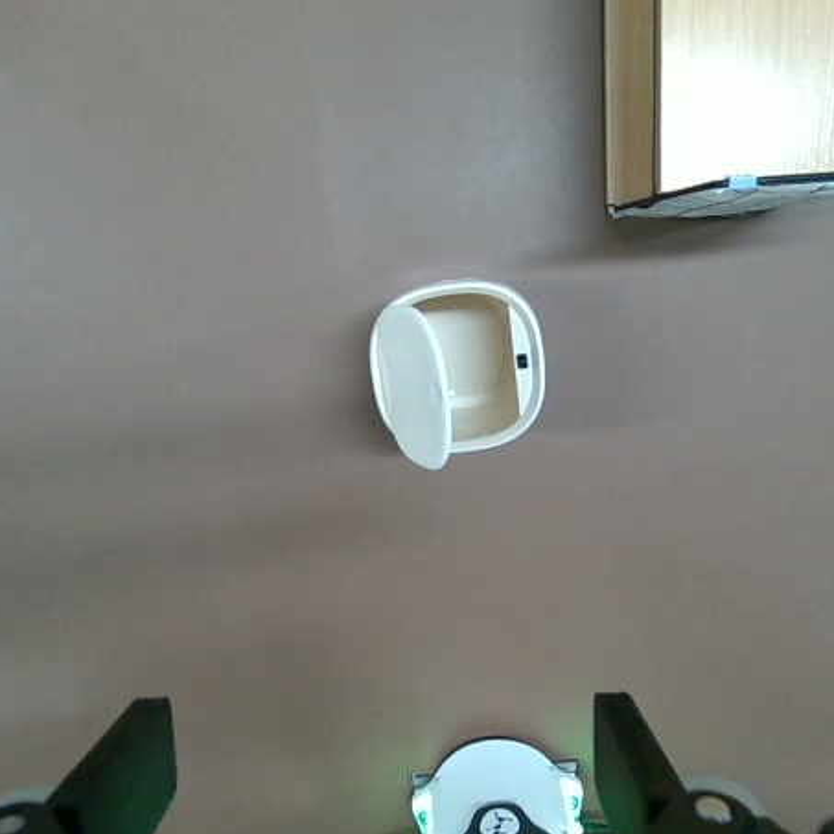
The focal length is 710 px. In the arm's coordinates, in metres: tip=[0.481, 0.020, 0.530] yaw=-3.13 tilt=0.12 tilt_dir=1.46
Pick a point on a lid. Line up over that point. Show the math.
Lid: pixel (409, 358)
Spot straight below the gripper: (431, 385)
Error right in the image: about -0.017 m
Error up in the image: about 0.019 m
Image right, in the arm's axes = (cos(yaw), sin(yaw)) = (cos(-3.13), sin(-3.13)) = (-1.000, -0.012)
Image up, in the arm's axes = (-sin(yaw), cos(yaw)) = (0.012, -1.000)
Move = error right * image right + error up * image up = -0.017 * (-1.000, -0.012) + 0.019 * (0.012, -1.000) = (0.017, -0.019) m
New position = tip + move = (0.481, 0.020) + (0.017, -0.019) = (0.498, 0.001) m
Distance to move = sqrt(0.017^2 + (-0.019)^2) = 0.025 m
Lined up before moving (within 0.02 m)? 0.025 >= 0.02, so no
